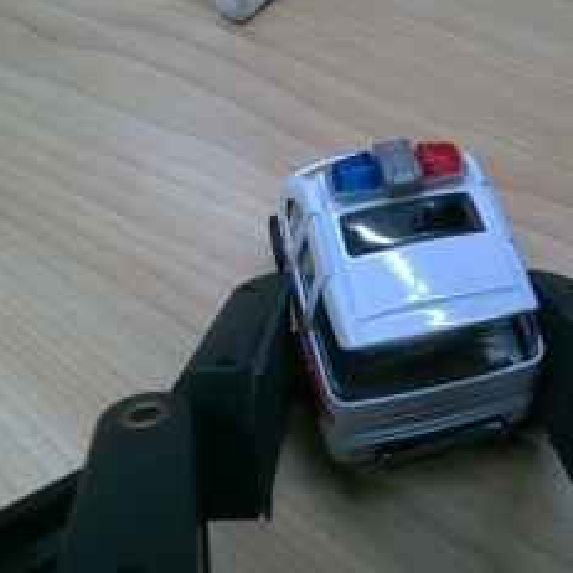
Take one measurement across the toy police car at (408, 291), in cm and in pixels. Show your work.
Physical size ≈ 4.9 cm
Edge pixels: (374, 147), (446, 447)
Apparent size = sqrt((446 - 374)^2 + (447 - 147)^2) = 309 px
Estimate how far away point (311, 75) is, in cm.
15.8
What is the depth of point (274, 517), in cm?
9.6
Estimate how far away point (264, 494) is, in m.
0.072
